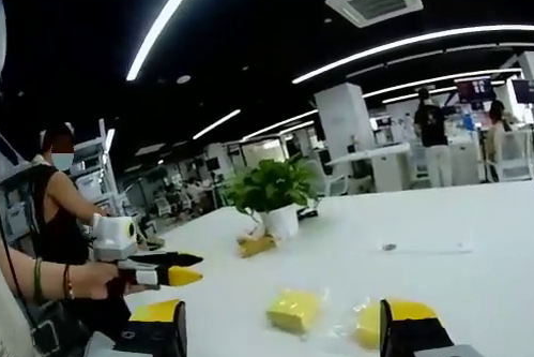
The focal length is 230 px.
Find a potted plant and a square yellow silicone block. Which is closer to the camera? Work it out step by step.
Potted plant: pixel (271, 191), depth ≈ 78.9 cm
Square yellow silicone block: pixel (292, 312), depth ≈ 39.7 cm
Comparison: 39.7 < 78.9
Answer: square yellow silicone block
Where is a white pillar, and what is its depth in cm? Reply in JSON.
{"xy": [344, 116], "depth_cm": 532.6}
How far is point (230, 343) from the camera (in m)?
0.392
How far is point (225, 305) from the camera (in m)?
0.541
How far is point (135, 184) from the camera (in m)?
5.343
